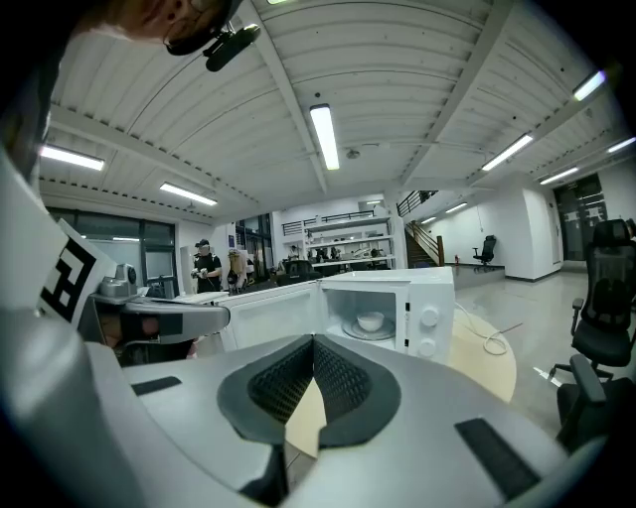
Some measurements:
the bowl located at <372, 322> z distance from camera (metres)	0.5
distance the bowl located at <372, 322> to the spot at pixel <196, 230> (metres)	4.9
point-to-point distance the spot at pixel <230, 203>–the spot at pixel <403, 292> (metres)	4.2
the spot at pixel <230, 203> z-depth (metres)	3.5
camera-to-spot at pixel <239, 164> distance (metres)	2.1
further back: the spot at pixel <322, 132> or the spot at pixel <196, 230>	spot at pixel <196, 230>
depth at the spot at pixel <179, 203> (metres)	2.8
